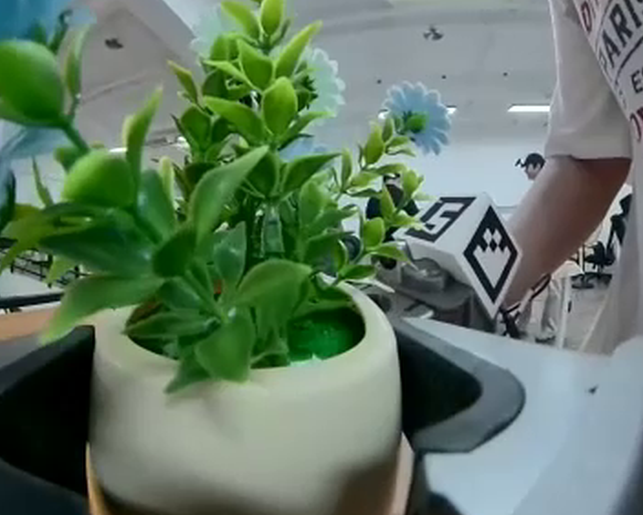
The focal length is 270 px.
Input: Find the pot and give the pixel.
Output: (240, 430)
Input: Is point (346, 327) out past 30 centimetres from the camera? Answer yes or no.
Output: no
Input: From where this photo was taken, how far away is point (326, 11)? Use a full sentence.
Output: Measured from the camera, point (326, 11) is 235 centimetres away.
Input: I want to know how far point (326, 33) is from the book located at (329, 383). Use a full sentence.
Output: I can't tell, because I don't see any book.
